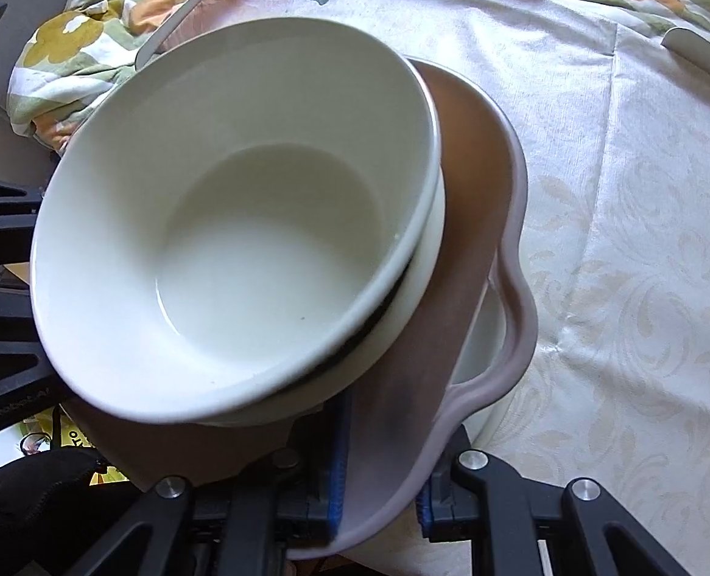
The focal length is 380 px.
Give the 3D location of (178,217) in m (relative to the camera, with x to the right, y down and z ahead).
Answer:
(-0.064, -0.026, 0.123)

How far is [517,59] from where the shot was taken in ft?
0.616

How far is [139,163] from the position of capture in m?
0.108

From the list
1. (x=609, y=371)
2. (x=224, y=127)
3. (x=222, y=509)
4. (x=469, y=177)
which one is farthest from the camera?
(x=609, y=371)

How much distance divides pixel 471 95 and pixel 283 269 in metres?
0.076

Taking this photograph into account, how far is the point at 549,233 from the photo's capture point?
159 millimetres

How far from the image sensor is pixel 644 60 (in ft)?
0.559

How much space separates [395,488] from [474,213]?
0.232ft

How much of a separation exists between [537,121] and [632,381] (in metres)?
0.145

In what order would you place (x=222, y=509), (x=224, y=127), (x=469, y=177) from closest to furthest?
(x=222, y=509)
(x=469, y=177)
(x=224, y=127)

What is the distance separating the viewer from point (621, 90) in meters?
0.170

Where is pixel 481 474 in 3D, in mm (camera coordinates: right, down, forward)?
(27, 40, 70)

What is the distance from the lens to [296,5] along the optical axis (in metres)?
0.240

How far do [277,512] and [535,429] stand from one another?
12.0 centimetres

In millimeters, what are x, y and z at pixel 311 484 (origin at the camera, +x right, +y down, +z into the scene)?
(-10, 43, 73)

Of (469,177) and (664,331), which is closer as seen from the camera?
(469,177)

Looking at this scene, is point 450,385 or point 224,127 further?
point 224,127

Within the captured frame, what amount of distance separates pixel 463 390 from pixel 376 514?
1.30 inches

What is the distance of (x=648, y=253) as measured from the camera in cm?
14.6

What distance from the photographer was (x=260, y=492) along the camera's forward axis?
6.8 cm

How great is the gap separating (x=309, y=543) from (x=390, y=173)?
95mm

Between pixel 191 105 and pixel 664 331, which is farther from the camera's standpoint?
pixel 664 331

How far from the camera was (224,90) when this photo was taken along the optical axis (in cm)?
10.7
